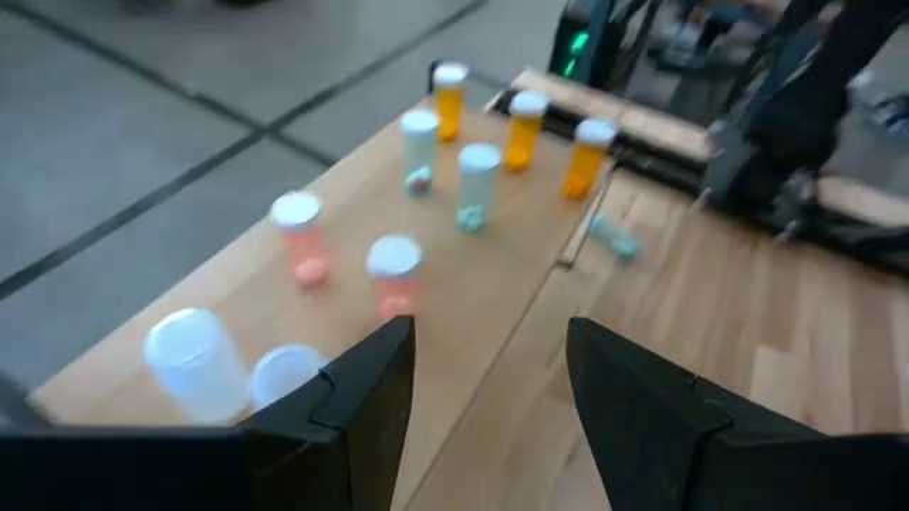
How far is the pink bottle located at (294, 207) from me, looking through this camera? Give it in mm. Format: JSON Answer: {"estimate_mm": 257}
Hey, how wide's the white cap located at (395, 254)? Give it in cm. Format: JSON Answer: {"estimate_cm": 2.7}
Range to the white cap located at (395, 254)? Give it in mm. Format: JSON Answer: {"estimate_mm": 241}
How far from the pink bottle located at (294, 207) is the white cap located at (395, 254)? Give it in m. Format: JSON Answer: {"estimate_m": 0.066}
